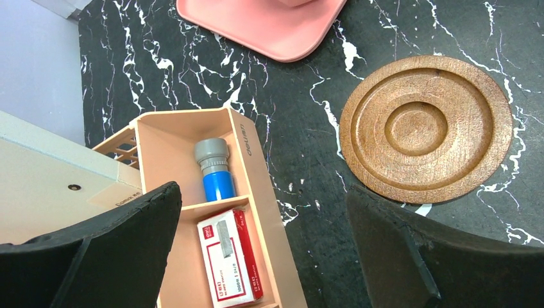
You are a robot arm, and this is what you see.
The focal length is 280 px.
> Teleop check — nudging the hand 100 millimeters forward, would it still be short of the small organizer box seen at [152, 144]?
nope
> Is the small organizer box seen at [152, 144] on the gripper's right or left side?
left
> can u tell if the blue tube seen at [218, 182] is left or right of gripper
left
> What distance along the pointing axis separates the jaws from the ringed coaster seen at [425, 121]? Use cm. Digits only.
6.5
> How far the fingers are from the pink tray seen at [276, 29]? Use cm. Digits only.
19.8
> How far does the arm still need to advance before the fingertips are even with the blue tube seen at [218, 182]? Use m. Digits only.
0.060
